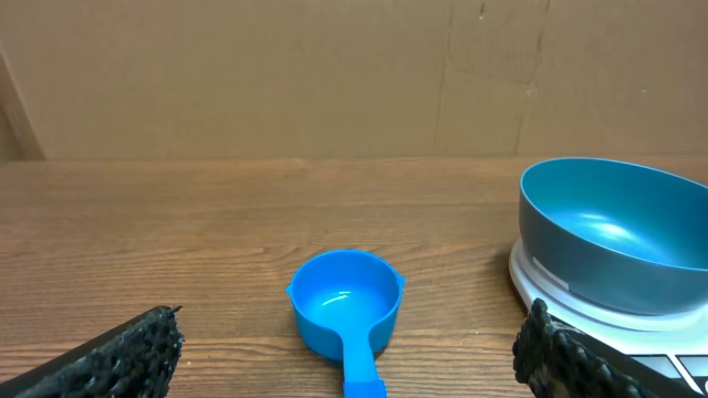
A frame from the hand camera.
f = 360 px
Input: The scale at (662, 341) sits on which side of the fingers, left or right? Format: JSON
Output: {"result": "right"}
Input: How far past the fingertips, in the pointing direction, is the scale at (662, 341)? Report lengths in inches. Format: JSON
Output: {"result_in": 4.9}
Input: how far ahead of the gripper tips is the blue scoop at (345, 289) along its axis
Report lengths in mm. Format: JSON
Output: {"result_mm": 190}
